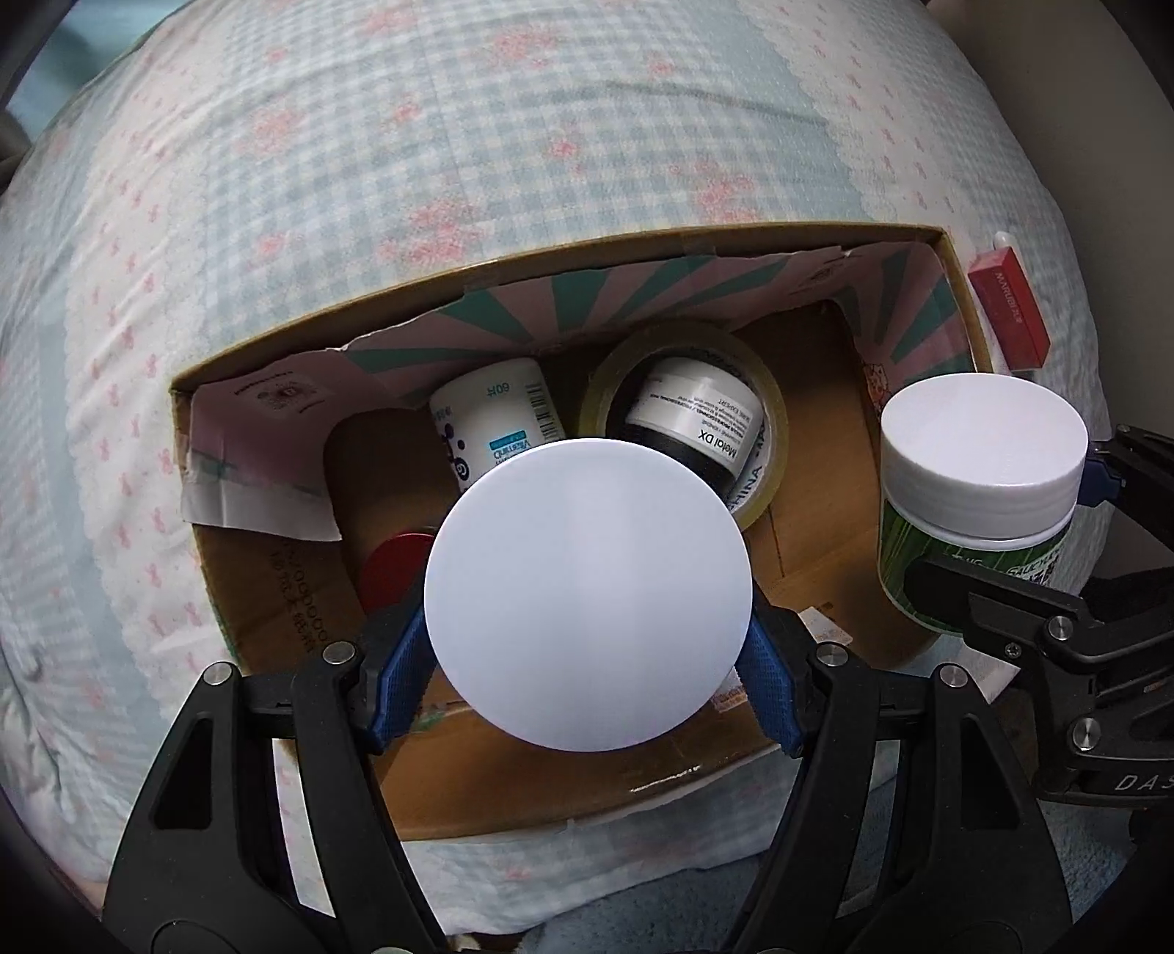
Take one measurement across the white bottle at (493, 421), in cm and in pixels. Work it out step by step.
Actual span ≈ 4.4 cm
Opposite edges: (444, 440), (552, 400)
Apparent span = √((552 − 444)² + (440 − 400)²) = 115 px
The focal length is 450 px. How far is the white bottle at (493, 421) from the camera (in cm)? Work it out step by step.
Distance from the camera = focal length × actual span / apparent span = 450 × 4.4 / 115 = 17.2 cm
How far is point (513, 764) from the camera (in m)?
0.14
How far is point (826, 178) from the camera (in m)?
0.24
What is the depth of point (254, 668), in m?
0.10
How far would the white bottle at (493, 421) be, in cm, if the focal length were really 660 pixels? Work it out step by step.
Distance from the camera = focal length × actual span / apparent span = 660 × 4.4 / 115 = 25.3 cm
